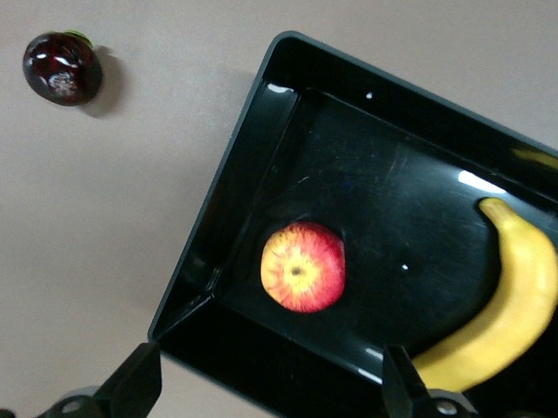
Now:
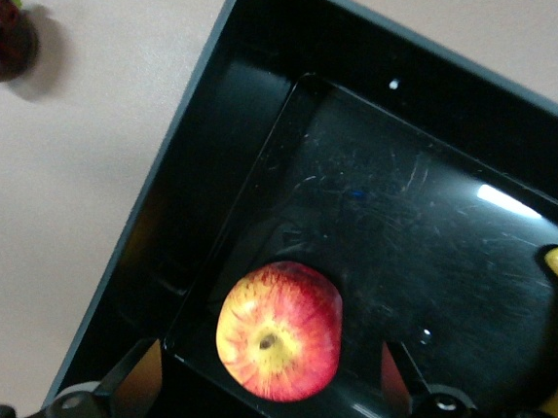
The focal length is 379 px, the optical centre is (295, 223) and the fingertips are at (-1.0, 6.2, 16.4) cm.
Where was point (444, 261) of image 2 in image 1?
[412, 214]
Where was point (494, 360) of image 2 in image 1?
[451, 281]
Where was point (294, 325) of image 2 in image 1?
[314, 257]
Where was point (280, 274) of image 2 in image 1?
[302, 226]
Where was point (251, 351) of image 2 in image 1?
[286, 277]
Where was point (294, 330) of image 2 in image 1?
[314, 260]
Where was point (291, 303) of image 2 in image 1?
[311, 243]
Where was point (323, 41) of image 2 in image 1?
[322, 70]
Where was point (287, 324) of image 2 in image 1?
[310, 256]
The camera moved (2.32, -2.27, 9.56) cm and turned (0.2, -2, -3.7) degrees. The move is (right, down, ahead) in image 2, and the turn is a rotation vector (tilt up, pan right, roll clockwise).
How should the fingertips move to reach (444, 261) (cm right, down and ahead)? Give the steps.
Match in image 1: (412, 214)
Lens distortion: small
With the camera's turn undone = (412, 214) rotated by (-0.2, 2, 3.7) degrees = (427, 223)
Parallax in y = 223 - 261 = -38 px
Pixels from centre = 223 - 223 = 0 px
Depth = (focal length · move down - pixels from centre · move ahead) / parallax = (379 · (-2.27) - 0 · 9.56) / (-38) = (-860.33 - 0) / (-38) = -860.33 / (-38) = 22.6 cm
Right of the camera = (x - centre x) · depth / focal length = (444 - 295) · 22.6 / 379 = 8.9 cm
Down from the camera = (y - centre y) · depth / focal length = (261 - 223) · 22.6 / 379 = 2.3 cm
From the fingertips = (right, down, depth) - fingertips = (8.9, 2.3, 22.6) - (-1.0, 6.2, 16.4) = (9.9, -3.9, 6.2) cm
Would the fingertips close on that exact spot? no
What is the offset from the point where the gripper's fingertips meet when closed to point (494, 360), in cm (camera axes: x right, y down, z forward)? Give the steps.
Match in image 1: (451, 281)
Lens distortion: small
With the camera's turn undone = (451, 281) rotated by (-0.2, 2, 3.7) degrees = (463, 294)
Parallax in y = 294 - 360 = -66 px
Pixels from centre = 294 - 223 = 71 px
Depth = (focal length · move down - pixels from centre · move ahead) / parallax = (379 · (-2.27) - 71 · 9.56) / (-66) = (-860.33 - 678.76) / (-66) = -1539.09 / (-66) = 23.3 cm
Right of the camera ≈ 12.4 cm
Down from the camera ≈ 8.5 cm
From the fingertips = (right, down, depth) - fingertips = (12.4, 8.5, 23.3) - (-1.0, 6.2, 16.4) = (13.4, 2.3, 6.9) cm
Would the fingertips close on that exact spot? no
